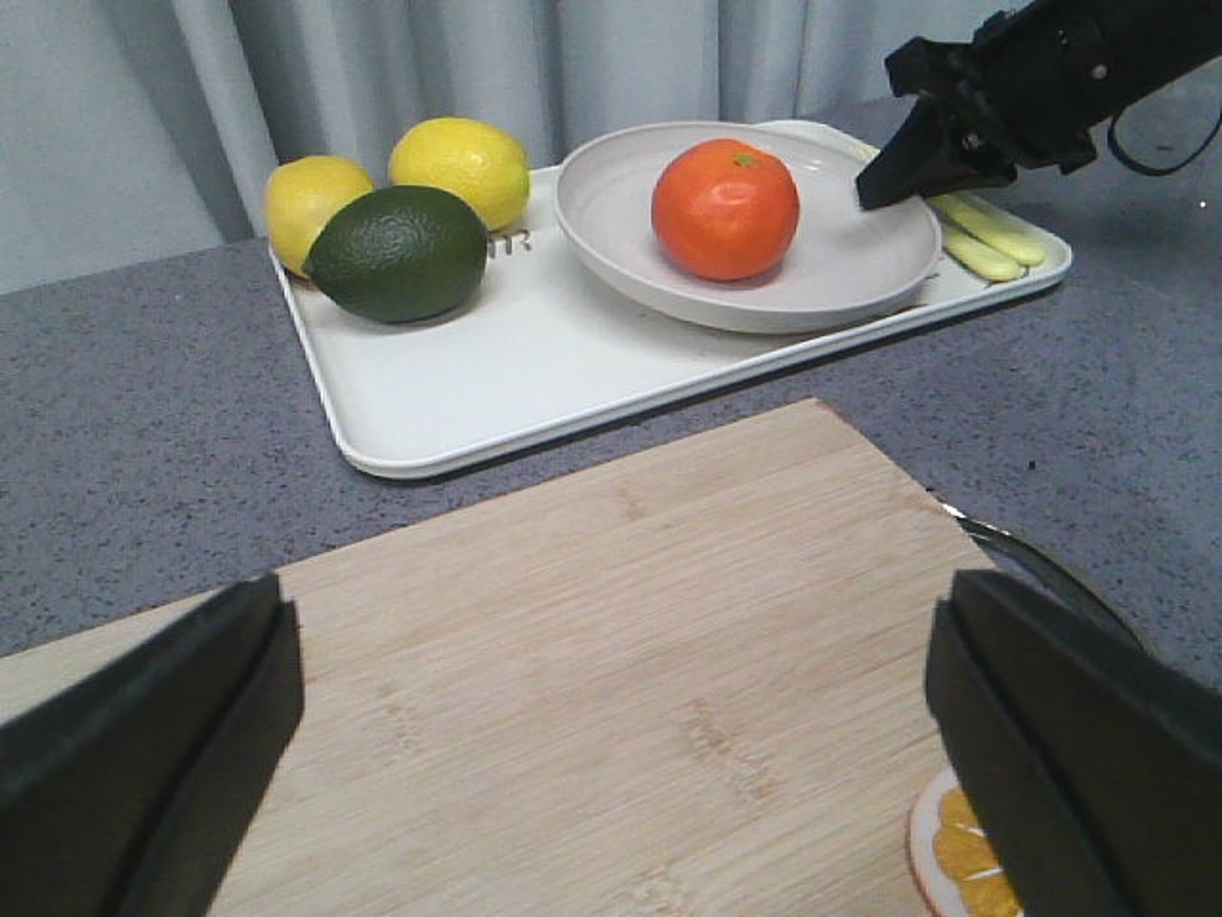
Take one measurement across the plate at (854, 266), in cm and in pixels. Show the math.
Real size ≈ 19.5 cm
Edge pixels: (557, 191), (933, 267)
Size in the image = √((933 - 557)² + (267 - 191)²) = 384 px
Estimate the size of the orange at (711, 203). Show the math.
Real size ≈ 7.1 cm
Edge pixels: (659, 177), (788, 242)
Size in the image = √((788 - 659)² + (242 - 177)²) = 144 px
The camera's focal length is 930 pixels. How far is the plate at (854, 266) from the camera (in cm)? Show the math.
Depth = focal length · real size / size in the image = 930 · 19.5 / 384 = 47.2 cm
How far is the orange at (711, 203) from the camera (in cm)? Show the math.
Depth = focal length · real size / size in the image = 930 · 7.1 / 144 = 45.9 cm
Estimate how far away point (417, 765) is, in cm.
25.2
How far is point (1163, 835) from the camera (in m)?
0.068
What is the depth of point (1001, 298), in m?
0.457
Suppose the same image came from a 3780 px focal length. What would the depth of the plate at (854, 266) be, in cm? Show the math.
Depth = focal length · real size / size in the image = 3780 · 19.5 / 384 = 192.0 cm
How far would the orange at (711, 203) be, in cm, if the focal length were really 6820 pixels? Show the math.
Depth = focal length · real size / size in the image = 6820 · 7.1 / 144 = 336.3 cm
